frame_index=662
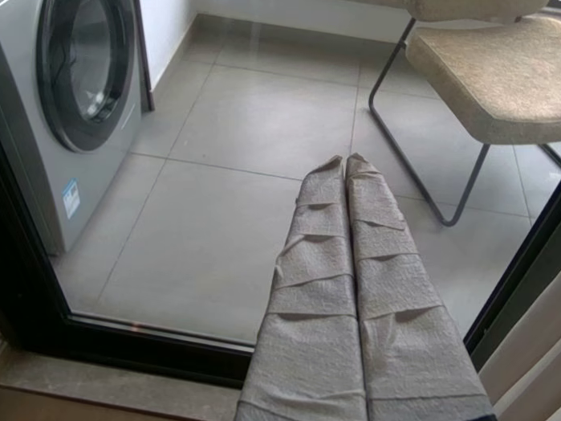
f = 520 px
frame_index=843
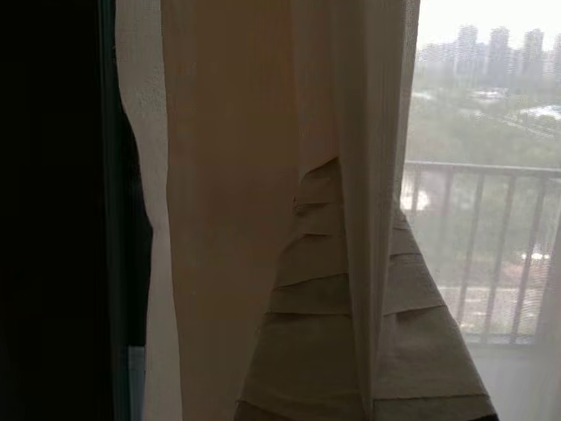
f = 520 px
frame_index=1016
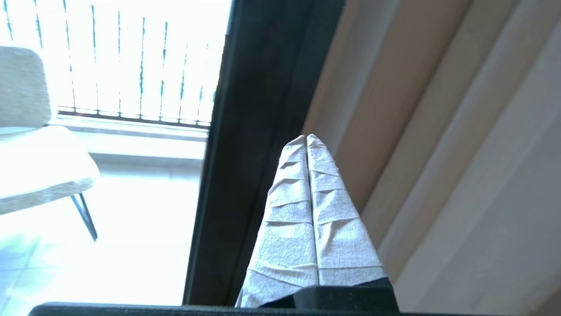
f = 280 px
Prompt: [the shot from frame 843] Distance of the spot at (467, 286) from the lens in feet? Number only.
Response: 7.0

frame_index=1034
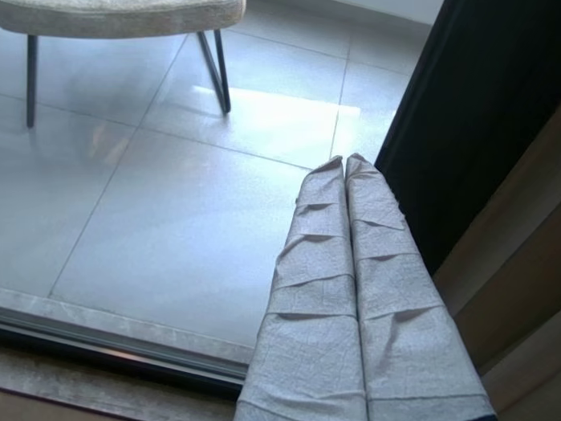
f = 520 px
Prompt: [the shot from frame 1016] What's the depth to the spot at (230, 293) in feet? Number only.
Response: 1.9

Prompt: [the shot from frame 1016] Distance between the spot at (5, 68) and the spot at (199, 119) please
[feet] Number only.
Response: 3.5

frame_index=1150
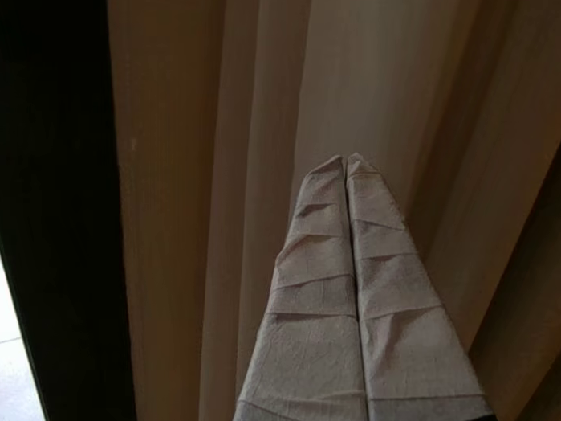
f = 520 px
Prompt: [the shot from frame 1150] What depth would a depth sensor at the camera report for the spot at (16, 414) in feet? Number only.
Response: 4.5

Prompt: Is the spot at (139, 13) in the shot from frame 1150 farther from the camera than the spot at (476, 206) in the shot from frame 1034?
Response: Nope

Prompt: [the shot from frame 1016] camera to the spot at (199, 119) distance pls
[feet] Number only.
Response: 6.9

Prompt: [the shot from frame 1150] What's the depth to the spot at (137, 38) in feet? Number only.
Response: 1.4

